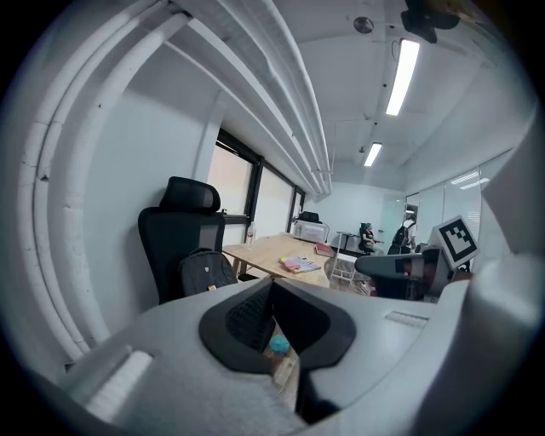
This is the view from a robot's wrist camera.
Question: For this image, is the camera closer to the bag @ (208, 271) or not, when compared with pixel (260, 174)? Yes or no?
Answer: yes

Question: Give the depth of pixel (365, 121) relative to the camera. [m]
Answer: about 2.064 meters

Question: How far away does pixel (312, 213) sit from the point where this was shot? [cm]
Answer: about 257.2 centimeters

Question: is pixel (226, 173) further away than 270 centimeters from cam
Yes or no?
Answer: no

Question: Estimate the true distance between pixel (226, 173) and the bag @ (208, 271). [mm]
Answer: about 1051 millimeters

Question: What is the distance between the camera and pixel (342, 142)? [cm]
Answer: about 310.2 centimeters

